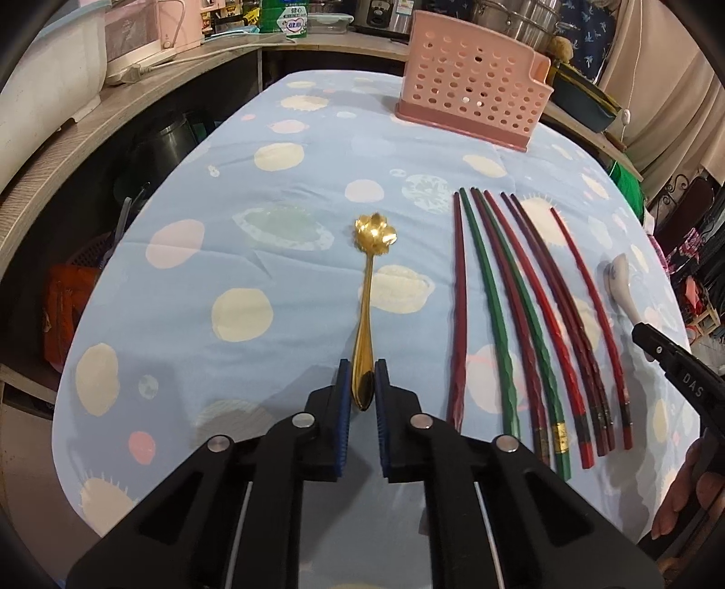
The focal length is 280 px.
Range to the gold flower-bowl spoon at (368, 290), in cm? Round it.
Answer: around 16 cm
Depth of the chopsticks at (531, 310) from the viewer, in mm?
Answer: around 164 mm
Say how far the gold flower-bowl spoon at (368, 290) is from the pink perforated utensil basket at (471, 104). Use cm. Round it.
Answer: around 28 cm
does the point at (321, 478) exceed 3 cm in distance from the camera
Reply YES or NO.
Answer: YES
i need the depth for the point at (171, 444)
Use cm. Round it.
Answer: around 10 cm
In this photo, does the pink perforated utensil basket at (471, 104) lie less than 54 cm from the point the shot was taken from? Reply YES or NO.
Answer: YES
